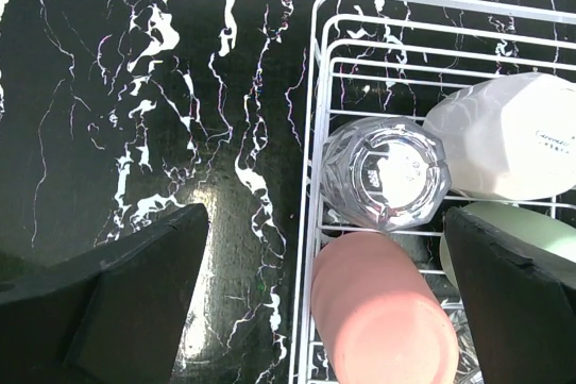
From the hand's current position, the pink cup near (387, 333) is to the right.
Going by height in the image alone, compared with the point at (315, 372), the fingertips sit higher.
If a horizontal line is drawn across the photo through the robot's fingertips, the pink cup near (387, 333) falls below it.
